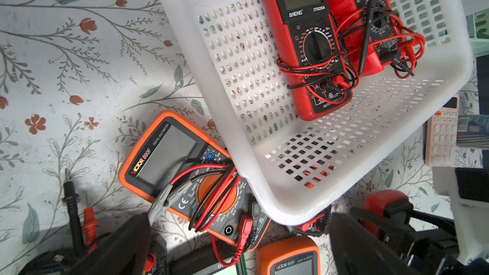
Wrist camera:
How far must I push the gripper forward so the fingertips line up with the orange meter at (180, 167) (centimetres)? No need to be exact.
Approximately 9 cm
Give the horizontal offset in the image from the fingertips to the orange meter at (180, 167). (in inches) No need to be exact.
2 in left
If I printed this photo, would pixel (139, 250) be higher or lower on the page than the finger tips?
Lower
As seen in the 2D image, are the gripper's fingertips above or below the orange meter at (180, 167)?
Below
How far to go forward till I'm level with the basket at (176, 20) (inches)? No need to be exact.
Approximately 3 in
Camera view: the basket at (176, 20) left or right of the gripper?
Left
